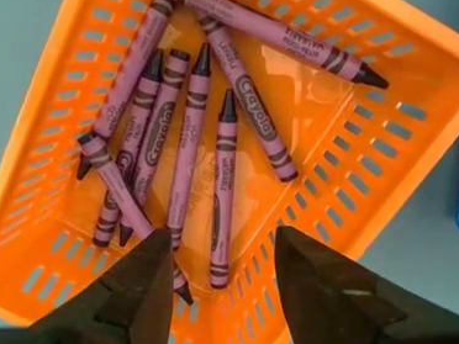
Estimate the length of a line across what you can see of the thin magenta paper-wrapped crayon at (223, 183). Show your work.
Real span ≈ 8.9 cm
Edges: (217, 288), (229, 91)
Apparent span = √((229 − 217)² + (288 − 91)²) = 197 px
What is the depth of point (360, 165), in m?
0.138
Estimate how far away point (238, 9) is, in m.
0.140
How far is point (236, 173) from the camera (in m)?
0.177
